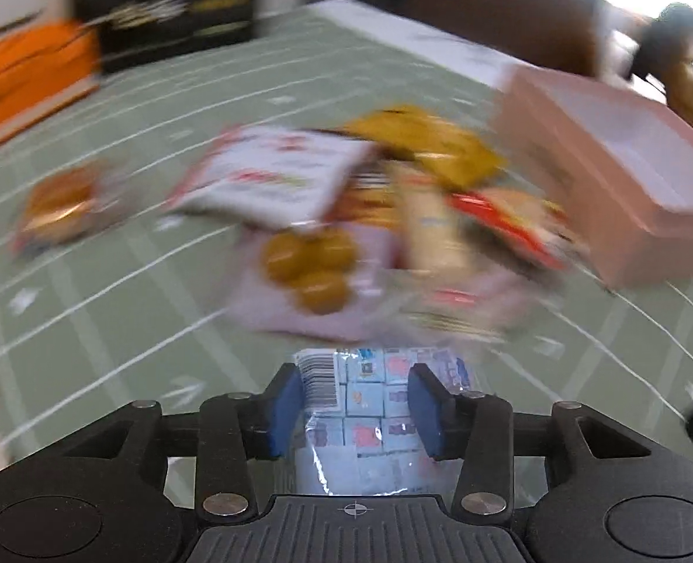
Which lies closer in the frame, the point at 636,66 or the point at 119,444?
the point at 119,444

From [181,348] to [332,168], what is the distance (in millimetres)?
134

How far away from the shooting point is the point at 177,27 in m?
0.420

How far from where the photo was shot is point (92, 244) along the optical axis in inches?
9.30

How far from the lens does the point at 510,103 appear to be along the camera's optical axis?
311mm

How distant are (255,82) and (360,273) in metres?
0.281

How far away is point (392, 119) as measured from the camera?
11.70 inches

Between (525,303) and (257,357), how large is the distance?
0.152 meters

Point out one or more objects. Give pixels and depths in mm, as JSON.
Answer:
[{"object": "blue-printed snack packet", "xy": [370, 412], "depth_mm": 132}]

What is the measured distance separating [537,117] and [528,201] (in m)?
0.071

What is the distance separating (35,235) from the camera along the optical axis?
22.4cm

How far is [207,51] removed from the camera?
1.512ft

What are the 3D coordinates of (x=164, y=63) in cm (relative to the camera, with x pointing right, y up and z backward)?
(-21.2, 25.1, -43.0)

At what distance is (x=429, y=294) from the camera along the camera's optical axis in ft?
0.699

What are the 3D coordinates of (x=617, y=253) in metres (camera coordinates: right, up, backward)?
(0.171, 0.017, -0.238)

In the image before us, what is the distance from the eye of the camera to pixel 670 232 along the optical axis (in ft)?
0.735

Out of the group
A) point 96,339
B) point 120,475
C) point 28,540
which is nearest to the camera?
point 28,540

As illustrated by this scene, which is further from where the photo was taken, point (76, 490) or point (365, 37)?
point (365, 37)
